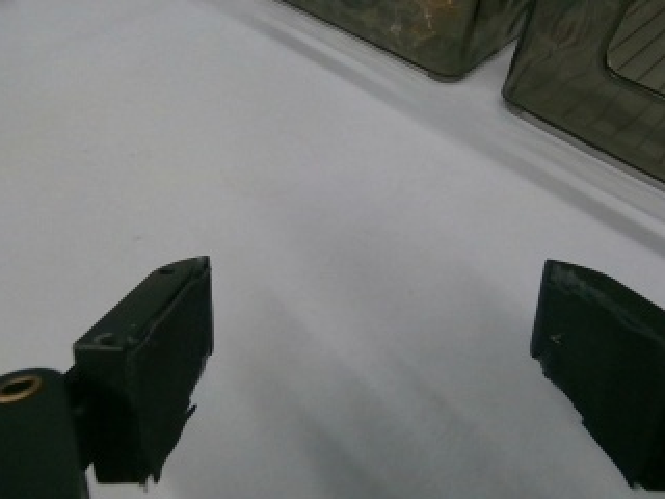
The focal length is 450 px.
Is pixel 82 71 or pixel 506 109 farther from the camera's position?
pixel 82 71

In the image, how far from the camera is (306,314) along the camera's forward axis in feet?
0.47

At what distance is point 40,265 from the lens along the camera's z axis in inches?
6.25

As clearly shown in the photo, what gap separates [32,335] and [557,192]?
18.9 centimetres

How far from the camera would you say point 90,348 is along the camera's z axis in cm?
6.2

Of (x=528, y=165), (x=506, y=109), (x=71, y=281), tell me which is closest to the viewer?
(x=71, y=281)

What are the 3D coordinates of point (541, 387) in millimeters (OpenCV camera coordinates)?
(58, 39, 126)

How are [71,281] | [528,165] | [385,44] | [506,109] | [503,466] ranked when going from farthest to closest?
[385,44] > [506,109] > [528,165] > [71,281] > [503,466]

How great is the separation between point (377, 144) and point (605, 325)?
0.13 m

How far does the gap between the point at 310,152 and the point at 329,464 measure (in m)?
0.12

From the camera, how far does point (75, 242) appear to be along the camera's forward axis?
0.540ft

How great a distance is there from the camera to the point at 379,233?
0.16m

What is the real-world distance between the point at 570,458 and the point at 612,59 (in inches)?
5.43

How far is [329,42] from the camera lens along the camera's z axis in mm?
239

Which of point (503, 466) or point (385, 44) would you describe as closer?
point (503, 466)

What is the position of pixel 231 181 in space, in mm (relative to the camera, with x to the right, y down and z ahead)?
(-40, -27, 180)

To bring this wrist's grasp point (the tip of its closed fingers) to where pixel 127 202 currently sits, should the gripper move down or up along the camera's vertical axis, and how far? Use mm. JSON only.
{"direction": "up", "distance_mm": 25}

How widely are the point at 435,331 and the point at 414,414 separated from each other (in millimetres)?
26

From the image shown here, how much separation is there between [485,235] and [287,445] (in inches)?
3.74

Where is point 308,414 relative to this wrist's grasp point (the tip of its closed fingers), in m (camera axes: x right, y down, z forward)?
(-0.014, 0.039, 0.012)

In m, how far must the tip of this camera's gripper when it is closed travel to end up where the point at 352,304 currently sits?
0.03

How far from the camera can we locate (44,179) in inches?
7.30

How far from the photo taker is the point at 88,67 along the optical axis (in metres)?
0.23

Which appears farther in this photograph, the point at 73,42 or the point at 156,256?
the point at 73,42

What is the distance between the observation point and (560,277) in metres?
0.09

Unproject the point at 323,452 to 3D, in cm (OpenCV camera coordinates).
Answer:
(-0.2, 5.3, 11.8)

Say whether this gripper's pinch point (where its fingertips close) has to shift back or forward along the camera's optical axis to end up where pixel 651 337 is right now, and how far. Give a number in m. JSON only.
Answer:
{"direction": "back", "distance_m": 0.046}
